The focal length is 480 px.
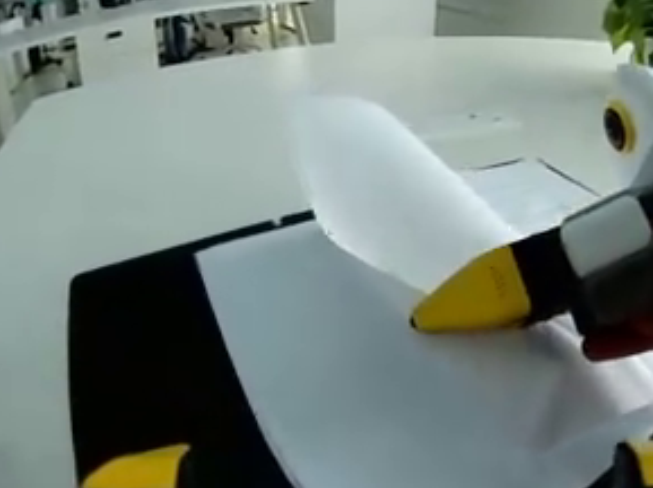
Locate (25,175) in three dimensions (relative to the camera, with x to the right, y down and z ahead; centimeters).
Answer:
(-40.7, -8.7, 54.1)

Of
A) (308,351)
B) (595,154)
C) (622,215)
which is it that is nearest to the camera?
(622,215)

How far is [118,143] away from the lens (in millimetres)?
597

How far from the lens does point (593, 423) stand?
21.6 cm

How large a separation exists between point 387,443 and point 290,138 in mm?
415

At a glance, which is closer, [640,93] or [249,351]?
[640,93]

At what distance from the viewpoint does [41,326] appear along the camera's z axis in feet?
1.025

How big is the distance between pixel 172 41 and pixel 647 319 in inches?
182.18

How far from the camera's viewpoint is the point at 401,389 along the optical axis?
0.837 feet

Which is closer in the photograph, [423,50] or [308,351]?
[308,351]

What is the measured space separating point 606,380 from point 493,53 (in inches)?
37.91

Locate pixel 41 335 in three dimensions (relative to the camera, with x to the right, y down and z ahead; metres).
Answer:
(-0.215, 0.067, 0.305)

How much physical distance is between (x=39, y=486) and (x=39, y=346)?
0.117 m

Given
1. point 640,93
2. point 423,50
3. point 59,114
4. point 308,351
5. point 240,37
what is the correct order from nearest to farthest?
point 640,93 → point 308,351 → point 59,114 → point 423,50 → point 240,37

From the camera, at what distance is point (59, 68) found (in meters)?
4.563

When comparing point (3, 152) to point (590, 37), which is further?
point (590, 37)

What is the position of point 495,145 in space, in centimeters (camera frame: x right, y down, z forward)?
(20.0, -11.8, 53.5)

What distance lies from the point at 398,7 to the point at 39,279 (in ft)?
9.601

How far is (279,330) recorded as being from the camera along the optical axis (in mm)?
302

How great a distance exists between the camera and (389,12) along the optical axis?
2760 millimetres

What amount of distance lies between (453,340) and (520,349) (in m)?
0.042

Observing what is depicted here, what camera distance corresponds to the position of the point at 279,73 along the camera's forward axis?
834 millimetres

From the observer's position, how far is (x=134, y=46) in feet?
6.669
